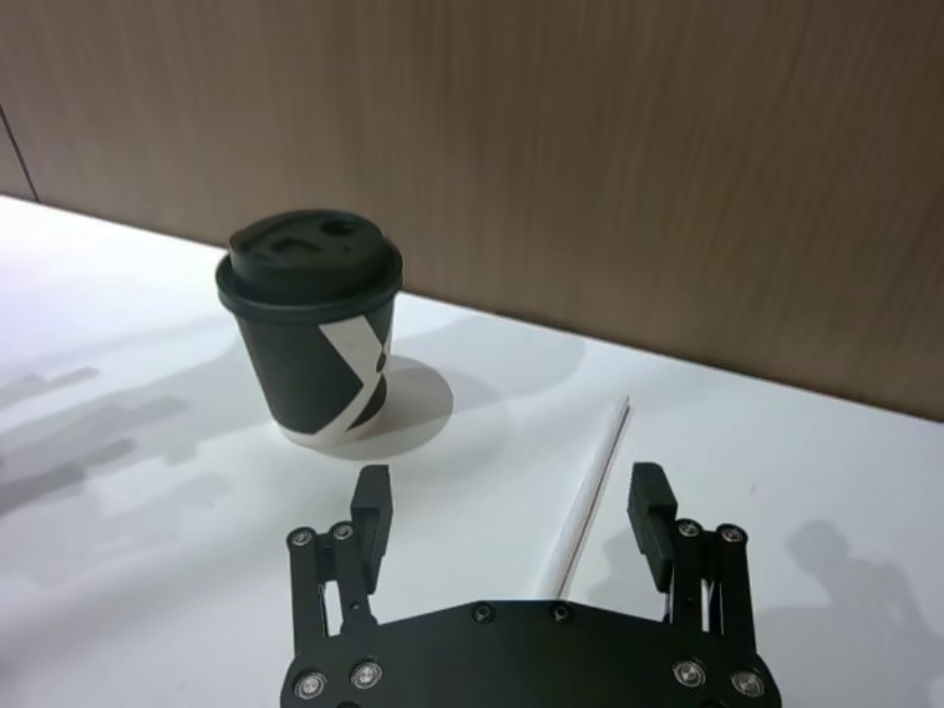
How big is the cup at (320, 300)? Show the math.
Physical size ≈ 12.0 cm
Opposite edges: (282, 214), (374, 421)
Size in pixels = √((374 - 282)² + (421 - 214)²) = 227 px
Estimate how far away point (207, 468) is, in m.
0.300
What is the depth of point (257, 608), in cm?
23.9
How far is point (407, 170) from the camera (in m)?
0.404
